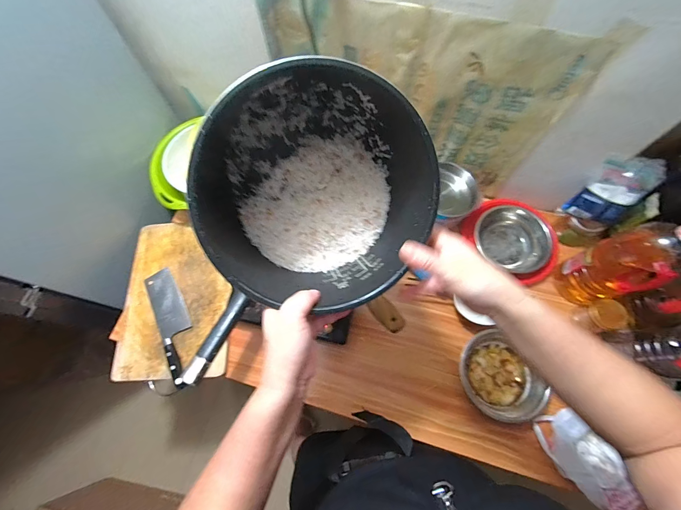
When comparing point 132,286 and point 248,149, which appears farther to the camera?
point 132,286

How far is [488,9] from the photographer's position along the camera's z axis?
44.5 centimetres

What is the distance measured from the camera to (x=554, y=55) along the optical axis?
466 millimetres

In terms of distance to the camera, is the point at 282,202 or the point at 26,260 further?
the point at 26,260

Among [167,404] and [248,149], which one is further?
[167,404]

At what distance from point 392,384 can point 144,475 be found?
1238 mm

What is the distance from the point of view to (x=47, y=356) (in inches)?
49.94

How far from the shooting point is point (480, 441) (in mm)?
616

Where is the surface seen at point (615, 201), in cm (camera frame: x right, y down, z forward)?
(55.5, -10.8, 62.4)

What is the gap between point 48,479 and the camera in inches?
47.81

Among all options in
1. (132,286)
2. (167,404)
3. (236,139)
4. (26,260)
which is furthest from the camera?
(167,404)

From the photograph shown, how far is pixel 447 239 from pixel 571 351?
15.1cm

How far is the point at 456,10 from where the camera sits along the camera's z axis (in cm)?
45.5

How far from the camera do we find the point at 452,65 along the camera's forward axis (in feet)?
1.725

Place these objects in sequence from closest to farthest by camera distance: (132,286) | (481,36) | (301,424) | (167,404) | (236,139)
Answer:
(236,139)
(481,36)
(132,286)
(301,424)
(167,404)

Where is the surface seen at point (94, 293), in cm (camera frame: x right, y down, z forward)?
(-59.2, 9.3, 74.6)

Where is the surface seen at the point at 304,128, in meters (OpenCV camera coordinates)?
(-0.045, -0.159, 0.389)

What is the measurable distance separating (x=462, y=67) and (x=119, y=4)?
63.9 cm

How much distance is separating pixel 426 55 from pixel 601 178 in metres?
0.435

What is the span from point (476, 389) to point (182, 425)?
1.279 m

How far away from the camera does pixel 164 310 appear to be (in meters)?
0.706

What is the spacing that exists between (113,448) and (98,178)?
1.183 m

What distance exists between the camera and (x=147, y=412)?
134.6 cm
